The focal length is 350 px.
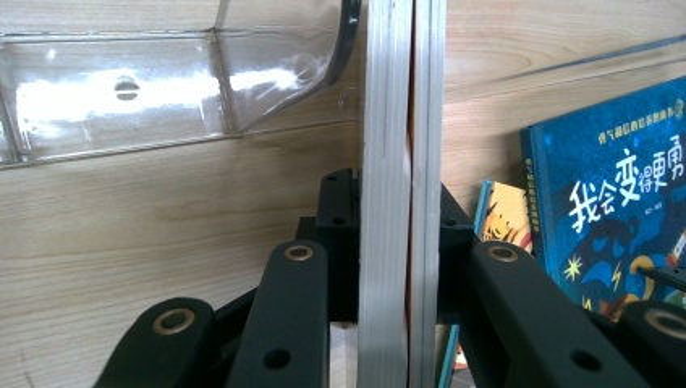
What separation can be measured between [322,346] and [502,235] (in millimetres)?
192

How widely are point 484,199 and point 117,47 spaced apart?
20.1 cm

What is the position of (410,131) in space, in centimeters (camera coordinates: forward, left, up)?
(7.2, -1.4, 1.3)

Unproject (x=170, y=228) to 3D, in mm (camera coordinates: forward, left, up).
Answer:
(155, 76, -16)

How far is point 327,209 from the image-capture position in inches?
3.72

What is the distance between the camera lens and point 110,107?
14.2 cm

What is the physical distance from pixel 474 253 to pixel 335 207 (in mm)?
37

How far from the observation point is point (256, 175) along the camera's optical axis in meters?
0.169

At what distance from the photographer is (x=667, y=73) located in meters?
0.308

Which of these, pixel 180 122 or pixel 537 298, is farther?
pixel 180 122

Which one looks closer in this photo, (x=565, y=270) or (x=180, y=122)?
(x=180, y=122)

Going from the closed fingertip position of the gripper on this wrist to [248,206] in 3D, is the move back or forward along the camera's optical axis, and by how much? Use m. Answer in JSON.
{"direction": "forward", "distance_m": 0.057}

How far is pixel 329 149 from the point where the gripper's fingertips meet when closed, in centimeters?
7.7

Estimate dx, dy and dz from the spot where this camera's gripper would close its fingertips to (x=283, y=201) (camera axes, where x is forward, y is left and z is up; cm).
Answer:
(6.4, 3.9, -0.2)

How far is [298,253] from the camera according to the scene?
0.261ft

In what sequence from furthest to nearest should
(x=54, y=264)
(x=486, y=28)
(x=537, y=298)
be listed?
(x=486, y=28) > (x=54, y=264) > (x=537, y=298)

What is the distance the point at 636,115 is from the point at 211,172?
28.6 centimetres

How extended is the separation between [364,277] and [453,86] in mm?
175

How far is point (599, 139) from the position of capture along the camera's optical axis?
0.233 m

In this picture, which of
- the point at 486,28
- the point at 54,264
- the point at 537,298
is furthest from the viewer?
the point at 486,28

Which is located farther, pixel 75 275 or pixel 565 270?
pixel 565 270

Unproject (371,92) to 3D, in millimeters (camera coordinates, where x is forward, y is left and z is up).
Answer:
(70, -6, 20)

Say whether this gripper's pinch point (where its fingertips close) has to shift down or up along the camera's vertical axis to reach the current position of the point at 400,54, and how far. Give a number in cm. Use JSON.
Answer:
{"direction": "up", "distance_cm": 3.0}

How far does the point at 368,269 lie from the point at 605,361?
4.0cm

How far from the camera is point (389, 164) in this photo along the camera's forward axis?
7.1 cm

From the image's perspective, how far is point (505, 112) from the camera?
232 mm

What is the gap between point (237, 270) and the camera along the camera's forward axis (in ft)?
0.556
